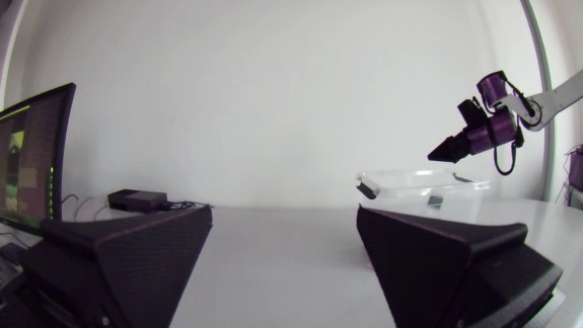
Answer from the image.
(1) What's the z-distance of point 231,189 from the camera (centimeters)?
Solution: 82.5 cm
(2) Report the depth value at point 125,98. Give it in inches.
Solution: 31.2 in
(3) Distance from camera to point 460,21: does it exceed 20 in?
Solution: yes
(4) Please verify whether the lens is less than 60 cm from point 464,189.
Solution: yes
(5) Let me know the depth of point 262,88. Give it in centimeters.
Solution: 77.2 cm
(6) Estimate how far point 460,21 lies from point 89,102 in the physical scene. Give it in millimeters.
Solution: 1848 mm
